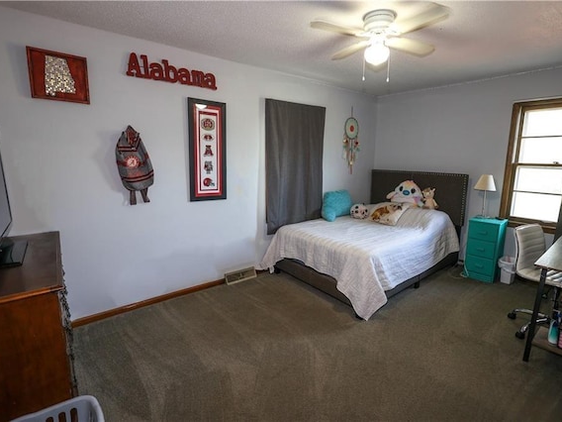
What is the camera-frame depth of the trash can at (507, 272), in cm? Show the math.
Edges: (506, 255), (507, 284)
Physical span across the line of sight ≈ 33.3 cm
Span in pixels = √((507 − 506)² + (284 − 255)²) = 29 px
Focal length ≈ 300 px
Depth = focal length × physical span / span in pixels = 300 × 33.3 / 29 = 344.5 cm
